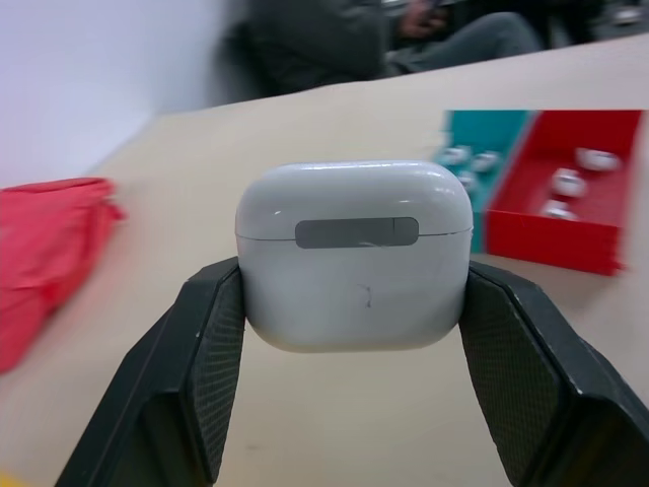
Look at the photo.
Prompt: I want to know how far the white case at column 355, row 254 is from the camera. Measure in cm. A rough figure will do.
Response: 9 centimeters

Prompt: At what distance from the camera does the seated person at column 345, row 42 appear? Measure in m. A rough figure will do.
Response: 0.85 meters

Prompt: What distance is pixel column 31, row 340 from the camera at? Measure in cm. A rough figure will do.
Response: 36 centimeters

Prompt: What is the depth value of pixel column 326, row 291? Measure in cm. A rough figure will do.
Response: 9 centimeters

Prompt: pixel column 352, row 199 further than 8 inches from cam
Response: nope

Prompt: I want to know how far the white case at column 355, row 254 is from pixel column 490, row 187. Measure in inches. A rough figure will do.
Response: 11 inches

